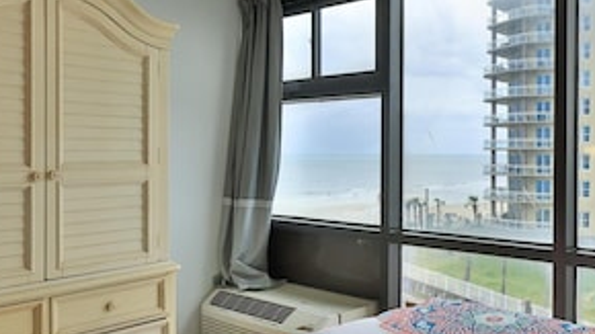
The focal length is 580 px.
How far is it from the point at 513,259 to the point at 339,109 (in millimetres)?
1417

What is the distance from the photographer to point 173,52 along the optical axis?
11.9 feet

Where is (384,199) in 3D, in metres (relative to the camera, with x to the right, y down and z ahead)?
(0.51, 0.19, 3.27)

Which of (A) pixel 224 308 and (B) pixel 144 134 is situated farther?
(A) pixel 224 308

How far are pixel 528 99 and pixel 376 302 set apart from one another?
1.44 metres

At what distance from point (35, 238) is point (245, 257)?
1.53 m

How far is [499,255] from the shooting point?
2.77 m

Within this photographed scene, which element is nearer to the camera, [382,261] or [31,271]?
[31,271]

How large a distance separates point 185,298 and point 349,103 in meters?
1.55

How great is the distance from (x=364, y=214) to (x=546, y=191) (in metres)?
1.17

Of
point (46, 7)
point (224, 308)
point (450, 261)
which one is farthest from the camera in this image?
point (224, 308)

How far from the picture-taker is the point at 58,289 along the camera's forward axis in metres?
2.50

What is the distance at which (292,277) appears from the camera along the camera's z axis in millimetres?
3835

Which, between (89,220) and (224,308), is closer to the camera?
(89,220)

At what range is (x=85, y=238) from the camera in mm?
2603

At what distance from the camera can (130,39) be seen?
2.69 metres

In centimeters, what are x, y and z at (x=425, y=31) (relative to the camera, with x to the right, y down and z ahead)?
(72, -75, 314)

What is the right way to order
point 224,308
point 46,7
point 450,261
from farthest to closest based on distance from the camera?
1. point 224,308
2. point 450,261
3. point 46,7

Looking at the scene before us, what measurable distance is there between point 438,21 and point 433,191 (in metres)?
0.94

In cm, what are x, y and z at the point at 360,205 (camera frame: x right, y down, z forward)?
(39, 23, 349)

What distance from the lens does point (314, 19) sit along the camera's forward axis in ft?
12.0

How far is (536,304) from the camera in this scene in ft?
8.80

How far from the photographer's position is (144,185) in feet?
9.13
